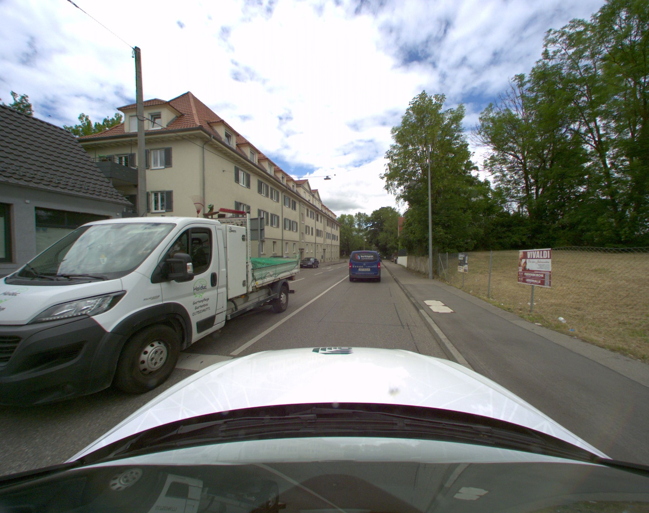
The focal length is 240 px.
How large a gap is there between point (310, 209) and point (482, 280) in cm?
3353

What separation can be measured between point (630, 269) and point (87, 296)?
47.1ft

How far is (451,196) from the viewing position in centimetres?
1727

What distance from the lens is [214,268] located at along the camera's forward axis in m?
3.90

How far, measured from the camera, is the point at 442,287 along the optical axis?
34.6 ft

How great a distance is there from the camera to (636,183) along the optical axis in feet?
43.8

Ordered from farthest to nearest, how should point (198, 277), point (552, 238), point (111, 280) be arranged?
1. point (552, 238)
2. point (198, 277)
3. point (111, 280)

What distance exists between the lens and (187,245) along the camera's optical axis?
3.76 metres

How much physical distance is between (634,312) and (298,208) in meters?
33.3

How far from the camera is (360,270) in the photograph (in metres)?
13.6

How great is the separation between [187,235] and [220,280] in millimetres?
901

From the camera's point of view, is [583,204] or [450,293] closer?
[450,293]

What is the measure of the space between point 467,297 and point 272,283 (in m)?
6.24

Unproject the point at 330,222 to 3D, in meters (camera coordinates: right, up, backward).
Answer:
(0.41, 8.02, -60.45)

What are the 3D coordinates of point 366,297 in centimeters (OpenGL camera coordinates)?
(138, -153, -887)

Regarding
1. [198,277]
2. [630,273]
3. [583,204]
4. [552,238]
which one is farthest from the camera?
[552,238]

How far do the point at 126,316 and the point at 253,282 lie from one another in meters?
2.56

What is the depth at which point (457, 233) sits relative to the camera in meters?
18.1

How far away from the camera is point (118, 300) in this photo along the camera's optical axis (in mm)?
2509

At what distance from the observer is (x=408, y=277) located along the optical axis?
1639 centimetres

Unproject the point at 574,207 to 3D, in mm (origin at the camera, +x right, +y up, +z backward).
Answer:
(17564, 3401, -17416)

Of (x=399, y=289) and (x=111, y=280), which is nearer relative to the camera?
(x=111, y=280)

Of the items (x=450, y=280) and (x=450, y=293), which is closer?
(x=450, y=293)
